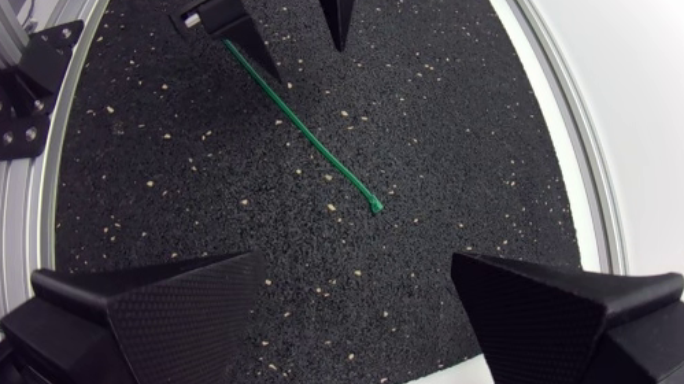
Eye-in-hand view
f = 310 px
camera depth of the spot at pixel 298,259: 9.6in.
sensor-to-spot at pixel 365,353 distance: 9.3in.
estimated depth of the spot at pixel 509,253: 11.7in.
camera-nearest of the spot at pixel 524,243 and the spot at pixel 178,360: The spot at pixel 178,360.
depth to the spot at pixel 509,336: 2.6in.
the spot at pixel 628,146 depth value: 13.1in.
